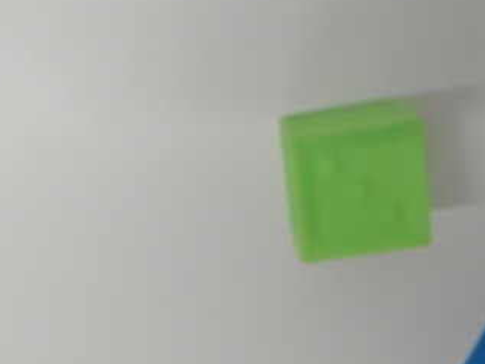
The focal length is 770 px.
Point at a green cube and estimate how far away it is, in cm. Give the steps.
Pixel: (355, 159)
Opposite edges: (288, 189), (425, 170)
Size in the image = √((425 - 288)² + (189 - 170)²) = 138 px
Actual size ≈ 5.6 cm
Depth = focal length × actual size / size in the image = 770 × 5.6 / 138 = 31.2 cm
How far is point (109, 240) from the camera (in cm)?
37.3
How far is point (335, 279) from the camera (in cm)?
38.1
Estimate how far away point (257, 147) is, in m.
0.360
